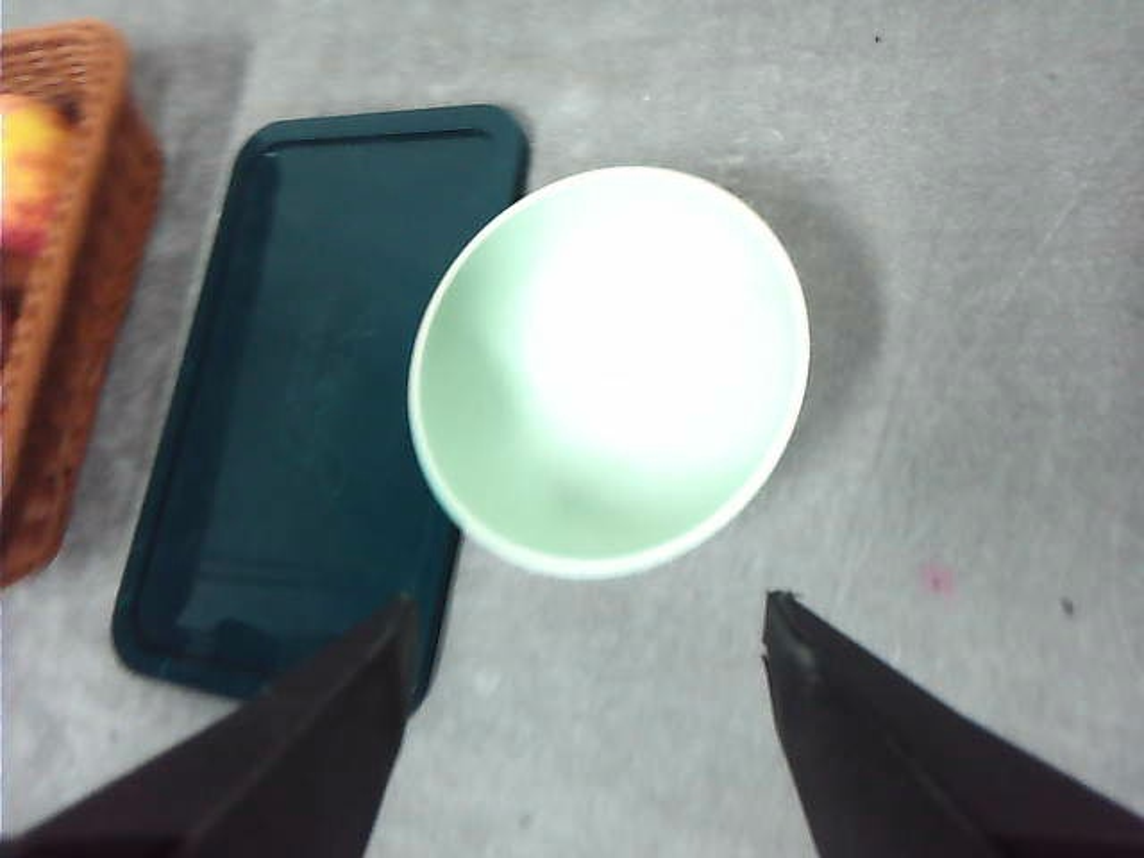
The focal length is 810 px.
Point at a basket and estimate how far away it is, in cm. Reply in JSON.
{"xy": [68, 304], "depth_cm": 37.9}
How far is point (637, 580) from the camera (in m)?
0.298
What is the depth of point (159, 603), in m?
0.365
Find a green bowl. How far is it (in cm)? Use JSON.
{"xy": [614, 347], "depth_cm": 32.5}
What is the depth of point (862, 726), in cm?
8.8
